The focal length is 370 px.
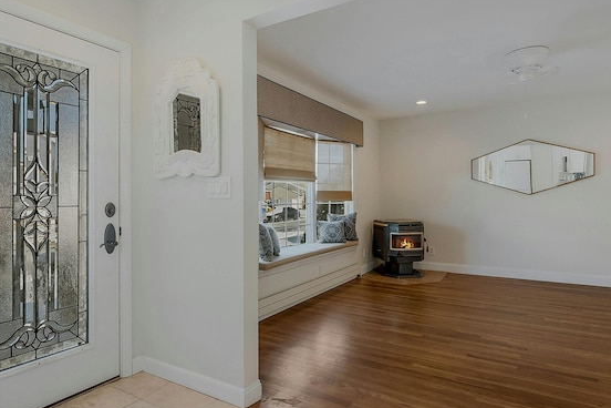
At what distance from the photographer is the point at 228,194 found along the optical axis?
2.21 m

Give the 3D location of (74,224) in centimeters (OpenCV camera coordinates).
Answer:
(-143, 13, 226)

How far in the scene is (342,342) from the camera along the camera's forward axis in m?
3.19

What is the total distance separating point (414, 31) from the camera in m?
3.21

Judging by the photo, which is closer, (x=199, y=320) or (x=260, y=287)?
(x=199, y=320)

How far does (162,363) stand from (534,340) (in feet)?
9.98

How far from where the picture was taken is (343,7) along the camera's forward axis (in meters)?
2.79

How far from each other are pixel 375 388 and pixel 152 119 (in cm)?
233

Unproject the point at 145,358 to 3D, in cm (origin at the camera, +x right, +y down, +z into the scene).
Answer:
(-113, 109, 256)

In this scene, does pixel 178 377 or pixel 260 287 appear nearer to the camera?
pixel 178 377

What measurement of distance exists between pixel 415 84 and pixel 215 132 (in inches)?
127

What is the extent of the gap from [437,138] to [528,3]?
3.56 m

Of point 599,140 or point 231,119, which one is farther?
point 599,140

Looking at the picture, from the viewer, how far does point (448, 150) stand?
6.20 metres

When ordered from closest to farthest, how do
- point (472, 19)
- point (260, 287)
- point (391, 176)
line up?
point (472, 19) < point (260, 287) < point (391, 176)

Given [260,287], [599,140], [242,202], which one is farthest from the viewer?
[599,140]

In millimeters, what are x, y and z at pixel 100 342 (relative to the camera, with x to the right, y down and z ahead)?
(-1343, 902, 2363)

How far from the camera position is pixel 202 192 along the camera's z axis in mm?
2326

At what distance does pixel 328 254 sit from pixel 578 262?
3.54 metres

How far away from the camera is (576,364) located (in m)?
2.79

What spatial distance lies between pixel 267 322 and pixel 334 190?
242 cm

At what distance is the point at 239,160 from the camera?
85.7 inches

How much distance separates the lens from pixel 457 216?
6.15 metres
